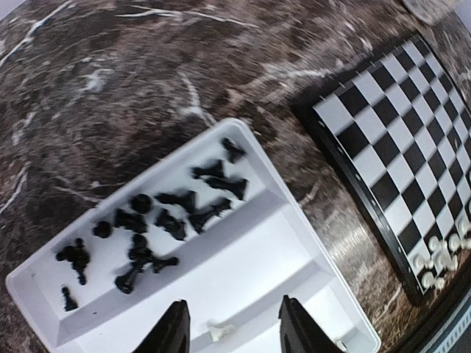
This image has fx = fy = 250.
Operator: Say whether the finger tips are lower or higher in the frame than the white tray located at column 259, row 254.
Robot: lower
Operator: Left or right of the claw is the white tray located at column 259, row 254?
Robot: right
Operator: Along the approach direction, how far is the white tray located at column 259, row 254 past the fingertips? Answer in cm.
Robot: 11.2 cm
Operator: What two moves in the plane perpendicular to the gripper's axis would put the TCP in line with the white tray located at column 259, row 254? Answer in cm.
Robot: 2.4 cm right; 6.6 cm down
